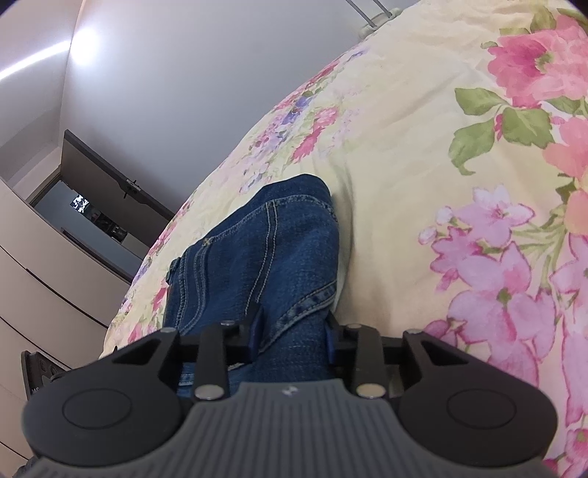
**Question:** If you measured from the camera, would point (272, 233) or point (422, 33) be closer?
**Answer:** The closer one is point (272, 233).

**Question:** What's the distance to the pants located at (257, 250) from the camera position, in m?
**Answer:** Looks like 0.17 m.

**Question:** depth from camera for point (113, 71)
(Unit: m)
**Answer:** I'd estimate 1.63 m.

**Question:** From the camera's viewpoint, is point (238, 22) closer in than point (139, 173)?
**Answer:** yes

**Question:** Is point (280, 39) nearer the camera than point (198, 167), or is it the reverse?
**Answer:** Closer: point (280, 39)

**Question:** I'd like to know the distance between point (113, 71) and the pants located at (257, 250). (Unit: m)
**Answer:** Close to 2.59 m.

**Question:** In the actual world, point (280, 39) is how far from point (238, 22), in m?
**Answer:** Just about 0.33 m.

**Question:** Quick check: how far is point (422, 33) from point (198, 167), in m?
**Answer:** It's about 2.25 m.

